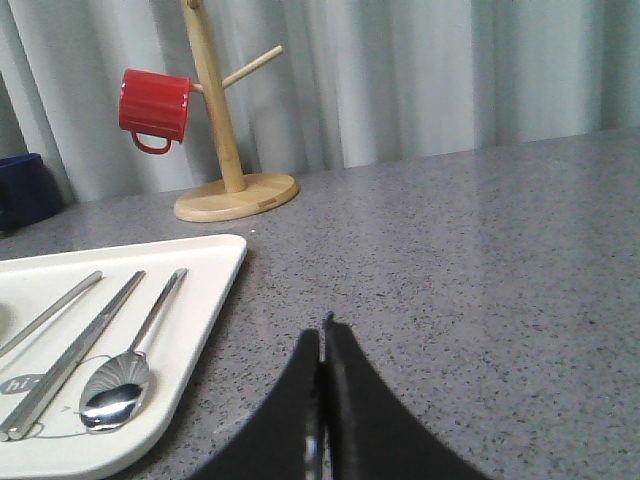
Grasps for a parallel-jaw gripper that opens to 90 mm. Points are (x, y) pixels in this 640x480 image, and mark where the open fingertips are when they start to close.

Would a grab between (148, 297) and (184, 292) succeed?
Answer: No

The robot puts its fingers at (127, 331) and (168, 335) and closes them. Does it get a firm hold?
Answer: Yes

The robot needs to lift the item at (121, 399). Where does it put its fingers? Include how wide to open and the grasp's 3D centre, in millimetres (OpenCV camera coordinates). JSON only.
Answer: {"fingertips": [[125, 338], [165, 333]], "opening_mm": 27, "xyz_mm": [-114, 71, 329]}

